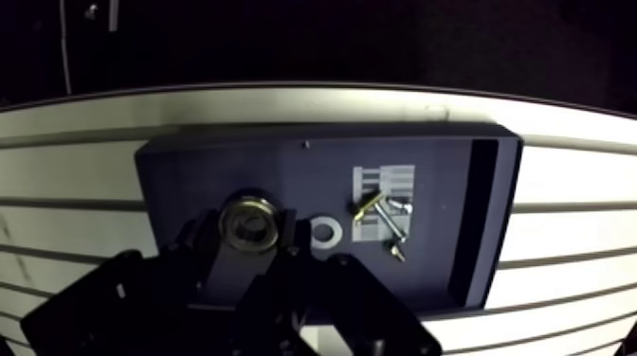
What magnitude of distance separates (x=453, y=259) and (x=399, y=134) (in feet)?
0.361

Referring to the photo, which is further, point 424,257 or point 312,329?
point 312,329

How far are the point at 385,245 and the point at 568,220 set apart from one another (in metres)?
0.151

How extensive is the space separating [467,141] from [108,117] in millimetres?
217

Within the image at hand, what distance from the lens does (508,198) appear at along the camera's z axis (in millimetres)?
188

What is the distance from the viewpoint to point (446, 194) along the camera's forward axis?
21.2cm

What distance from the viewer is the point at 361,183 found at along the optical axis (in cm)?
20.8

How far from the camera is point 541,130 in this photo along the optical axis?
0.655ft

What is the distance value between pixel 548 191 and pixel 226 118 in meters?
0.219

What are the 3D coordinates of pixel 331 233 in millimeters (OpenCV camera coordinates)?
(10, 28, 222)

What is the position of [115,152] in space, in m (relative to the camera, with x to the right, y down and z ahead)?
(-0.127, -0.022, 0.205)

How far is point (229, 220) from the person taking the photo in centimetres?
17.2

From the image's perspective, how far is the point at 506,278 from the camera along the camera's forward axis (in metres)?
0.252

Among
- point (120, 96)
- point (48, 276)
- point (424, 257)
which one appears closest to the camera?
point (120, 96)

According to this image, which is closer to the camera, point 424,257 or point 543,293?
point 424,257

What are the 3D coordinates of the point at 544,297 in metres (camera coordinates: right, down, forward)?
(0.203, 0.097, 0.263)

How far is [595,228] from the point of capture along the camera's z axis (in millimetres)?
234

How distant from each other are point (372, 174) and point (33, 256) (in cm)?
29.0

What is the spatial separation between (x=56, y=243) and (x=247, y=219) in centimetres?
18.8

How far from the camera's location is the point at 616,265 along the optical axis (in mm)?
254

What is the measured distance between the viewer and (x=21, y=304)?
0.895 feet

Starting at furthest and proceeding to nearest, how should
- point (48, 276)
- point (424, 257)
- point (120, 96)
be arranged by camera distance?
point (48, 276) > point (424, 257) > point (120, 96)

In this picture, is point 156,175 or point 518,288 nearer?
point 156,175
